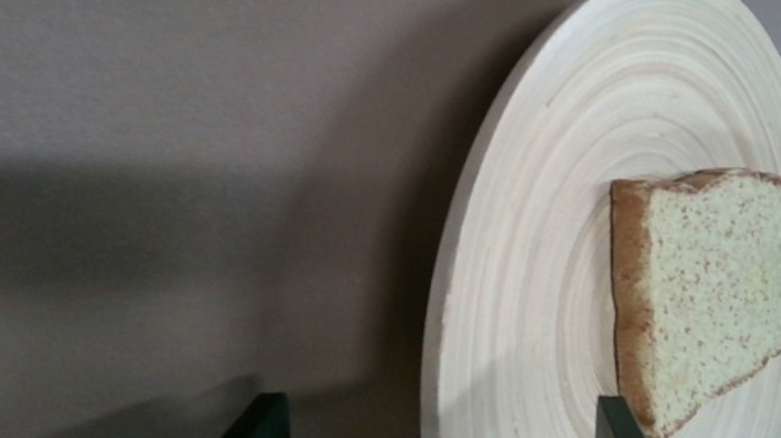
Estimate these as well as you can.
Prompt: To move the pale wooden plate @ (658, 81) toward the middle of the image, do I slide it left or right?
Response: left

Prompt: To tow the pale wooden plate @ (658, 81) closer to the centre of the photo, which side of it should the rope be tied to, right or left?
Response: left

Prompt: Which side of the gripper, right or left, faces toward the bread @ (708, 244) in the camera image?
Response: right

